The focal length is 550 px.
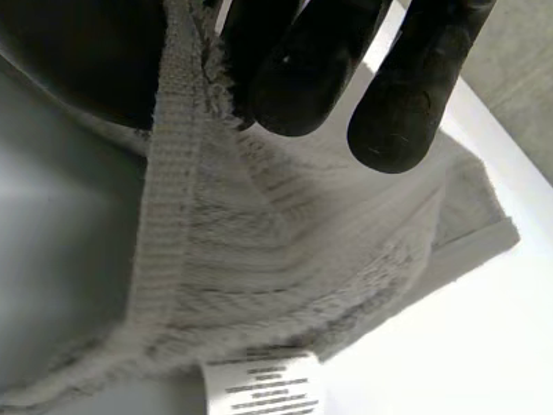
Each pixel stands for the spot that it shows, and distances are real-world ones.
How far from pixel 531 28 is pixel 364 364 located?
57.7 centimetres

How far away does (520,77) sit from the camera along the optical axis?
68.0cm

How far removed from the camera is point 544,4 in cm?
65.9

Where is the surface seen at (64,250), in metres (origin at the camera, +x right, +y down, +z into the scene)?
(-0.067, 0.014, 0.168)

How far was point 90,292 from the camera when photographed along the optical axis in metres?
0.166

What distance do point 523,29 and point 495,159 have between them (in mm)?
209

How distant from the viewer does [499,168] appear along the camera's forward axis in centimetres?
56.2

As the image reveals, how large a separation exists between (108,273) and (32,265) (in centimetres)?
2.4

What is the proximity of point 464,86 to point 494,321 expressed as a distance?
1.423ft

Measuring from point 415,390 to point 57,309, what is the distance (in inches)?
6.59

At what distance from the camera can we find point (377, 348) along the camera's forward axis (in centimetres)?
25.5

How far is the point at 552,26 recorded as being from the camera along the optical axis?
25.82 inches

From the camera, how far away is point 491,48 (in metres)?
0.699

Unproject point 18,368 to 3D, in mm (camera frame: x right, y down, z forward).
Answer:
(-69, 43, 141)

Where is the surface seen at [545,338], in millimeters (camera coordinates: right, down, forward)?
(175, 85, 380)

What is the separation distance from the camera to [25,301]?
0.151m

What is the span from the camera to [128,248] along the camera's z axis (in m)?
0.183

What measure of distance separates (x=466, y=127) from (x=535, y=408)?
0.331 m
